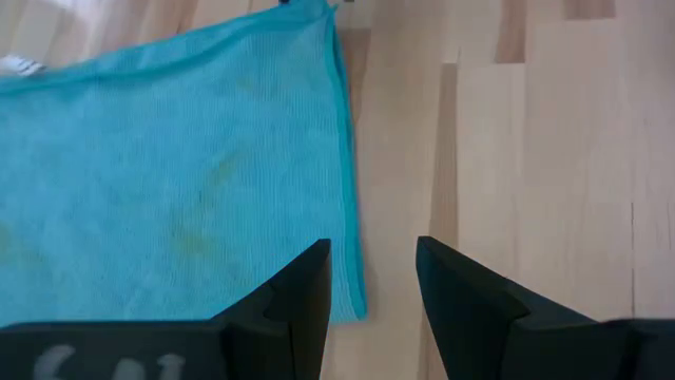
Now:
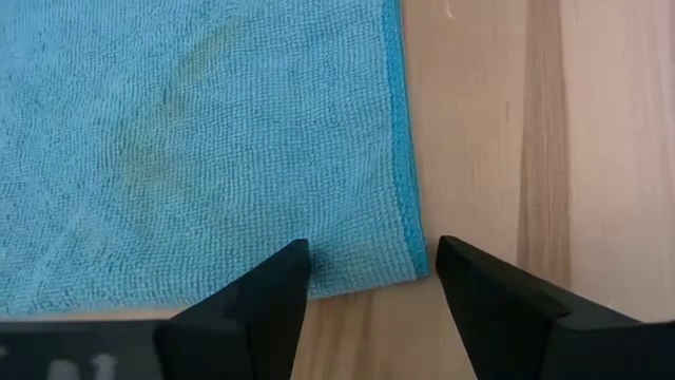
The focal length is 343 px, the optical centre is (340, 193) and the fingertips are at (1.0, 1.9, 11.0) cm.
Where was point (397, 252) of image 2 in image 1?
[346, 305]
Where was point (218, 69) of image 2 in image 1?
[235, 178]
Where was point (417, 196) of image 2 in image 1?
[358, 268]
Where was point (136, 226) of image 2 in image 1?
[184, 285]
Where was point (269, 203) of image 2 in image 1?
[268, 271]
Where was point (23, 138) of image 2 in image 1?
[110, 224]
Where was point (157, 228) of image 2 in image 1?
[197, 287]
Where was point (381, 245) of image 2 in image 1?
[336, 298]
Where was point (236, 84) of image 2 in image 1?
[247, 189]
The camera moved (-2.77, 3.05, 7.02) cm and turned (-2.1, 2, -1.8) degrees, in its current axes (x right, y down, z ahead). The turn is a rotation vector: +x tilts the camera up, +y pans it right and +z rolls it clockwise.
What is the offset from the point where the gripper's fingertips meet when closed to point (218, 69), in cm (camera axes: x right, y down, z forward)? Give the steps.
Match in image 1: (235, 178)
Lens distortion: small
With the camera's turn undone = (235, 178) rotated by (2.1, -2, 1.8) degrees = (222, 162)
Shift in y = 162 − 69 = 93 px
Pixels from centre = 162 − 193 = -31 px
Depth = (focal length × move down − pixels from centre × move ahead) / shift = (343 × 3.05 − (-31) × 7.02) / 93 = (1046.15 − (-217.62)) / 93 = 1263.77 / 93 = 13.6 cm
Right of the camera = (x − centre x) × depth / focal length = (218 − 340) × 13.6 / 343 = -4.8 cm
Down from the camera = (y − centre y) × depth / focal length = (69 − 193) × 13.6 / 343 = -4.9 cm
From the fingertips = (right, down, depth) − fingertips = (-4.8, -4.9, 13.6) − (1.0, 1.9, 11.0) = (-5.8, -6.8, 2.6) cm
If I closed now, would that point be between the fingertips? no
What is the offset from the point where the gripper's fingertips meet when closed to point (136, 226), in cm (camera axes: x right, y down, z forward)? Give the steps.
Match in image 1: (184, 285)
Lens distortion: small
With the camera's turn undone = (184, 285) rotated by (2.1, -2, 1.8) degrees = (168, 268)
Shift in y = 268 − 226 = 42 px
Pixels from centre = 268 − 193 = 75 px
Depth = (focal length × move down − pixels from centre × move ahead) / shift = (343 × 3.05 − 75 × 7.02) / 42 = (1046.15 − 526.5) / 42 = 519.65 / 42 = 12.4 cm
Right of the camera = (x − centre x) × depth / focal length = (136 − 340) × 12.4 / 343 = -7.4 cm
Down from the camera = (y − centre y) × depth / focal length = (226 − 193) × 12.4 / 343 = 1.2 cm
From the fingertips = (right, down, depth) − fingertips = (-7.4, 1.2, 12.4) − (1.0, 1.9, 11.0) = (-8.4, -0.7, 1.4) cm
If I closed now, would that point be between the fingertips? no
